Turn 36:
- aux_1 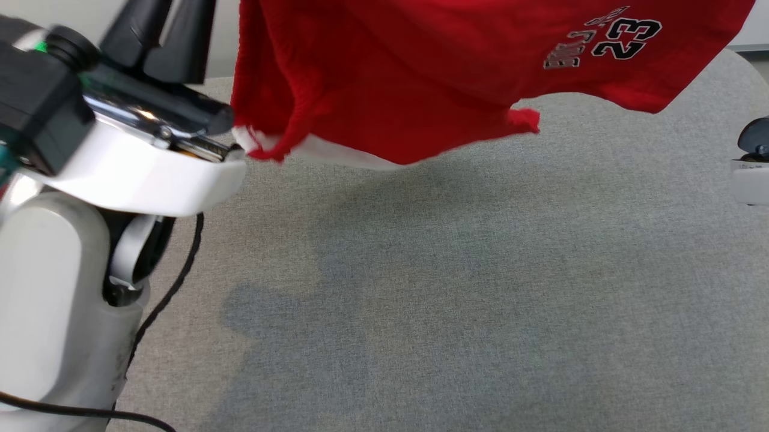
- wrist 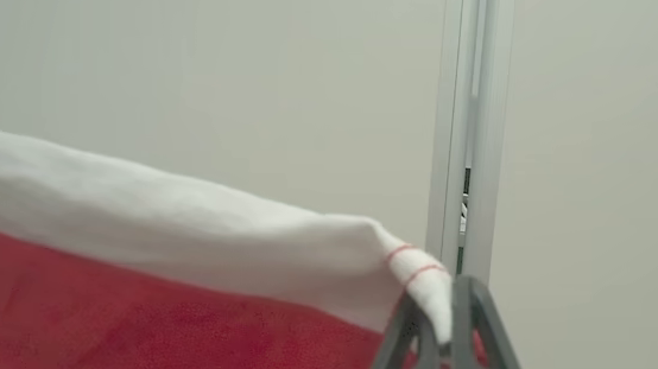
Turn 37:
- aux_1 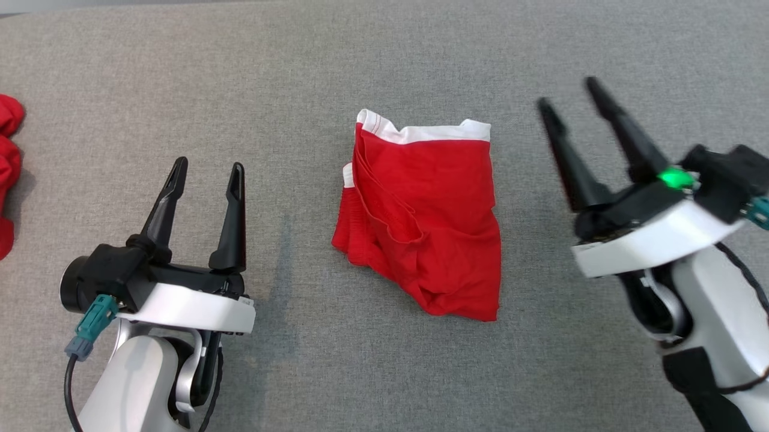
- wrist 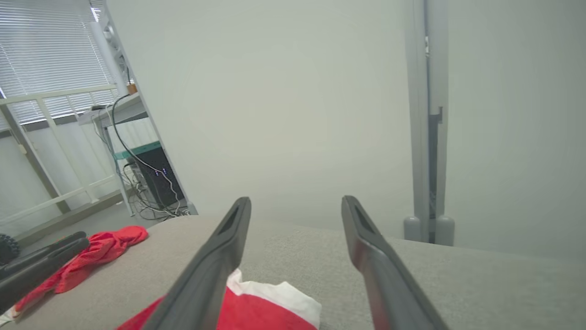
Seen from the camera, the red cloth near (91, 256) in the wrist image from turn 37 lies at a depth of 42.0cm.
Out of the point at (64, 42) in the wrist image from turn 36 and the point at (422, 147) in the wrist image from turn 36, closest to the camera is the point at (422, 147) in the wrist image from turn 36.
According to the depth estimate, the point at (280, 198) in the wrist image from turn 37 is 78.7cm from the camera.
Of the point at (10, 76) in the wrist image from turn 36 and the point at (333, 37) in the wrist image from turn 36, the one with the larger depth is the point at (10, 76) in the wrist image from turn 36.
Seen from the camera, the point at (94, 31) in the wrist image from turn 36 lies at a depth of 82.2cm.
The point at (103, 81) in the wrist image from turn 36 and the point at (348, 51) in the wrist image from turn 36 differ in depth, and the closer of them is the point at (348, 51) in the wrist image from turn 36.
